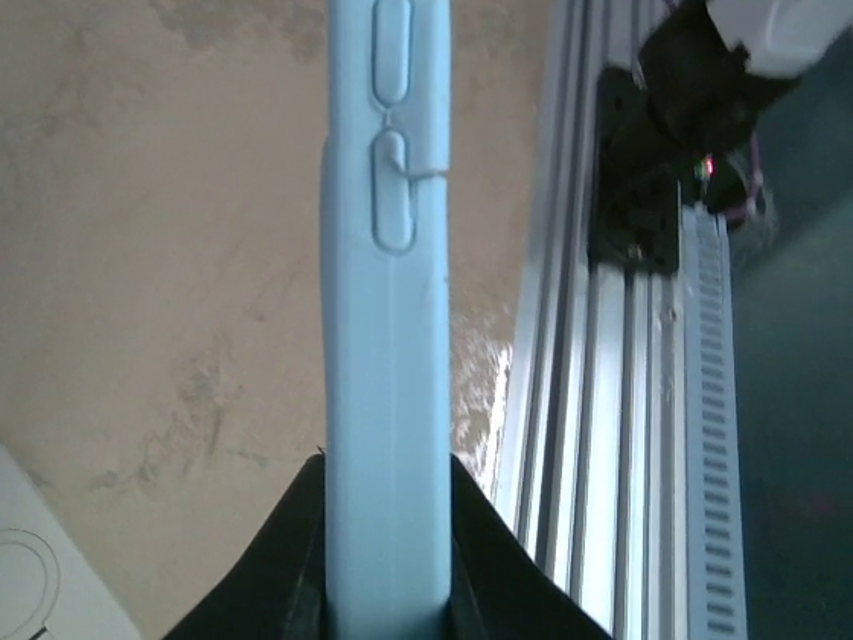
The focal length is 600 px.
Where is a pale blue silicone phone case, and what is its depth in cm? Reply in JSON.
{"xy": [389, 145], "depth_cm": 5.3}
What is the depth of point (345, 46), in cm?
5.3
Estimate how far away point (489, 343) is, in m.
0.411
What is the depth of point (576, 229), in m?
0.463
